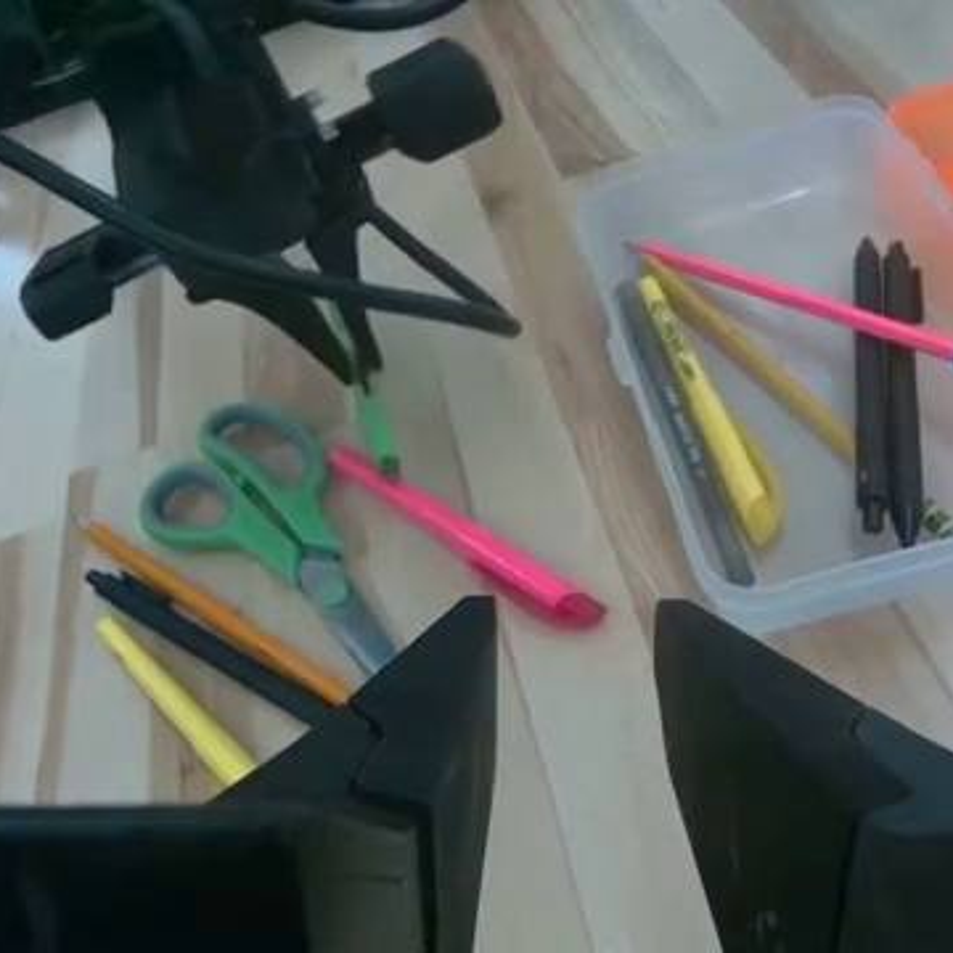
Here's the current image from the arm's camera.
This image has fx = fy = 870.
(1) Sideways move to line up with the yellow highlighter at x=753, y=501, please.
Solution: right: 7.5 centimetres
(2) Operator question: is the scissors on the right of the gripper? (Y/N)
Solution: N
(3) how far is the scissors in front of gripper along the direction its pointing
Solution: roughly 21.7 centimetres
(4) Along the approach direction, how far must the gripper still advance to reach the black pen at x=866, y=268?
Solution: roughly 25.1 centimetres
(5) How far ahead of the fingertips is the orange pencil, measured along the gripper's pointing direction?
Solution: roughly 19.7 centimetres
(6) Which way should the end effector shift to line up with the orange pencil, left or right?
Solution: left
(7) fingertips to the yellow highlighter at x=753, y=501, forward component along the approach axis only?
Solution: roughly 17.2 centimetres
(8) The black pen at x=866, y=268 sits on which side of the fingers, left or right?
Solution: right
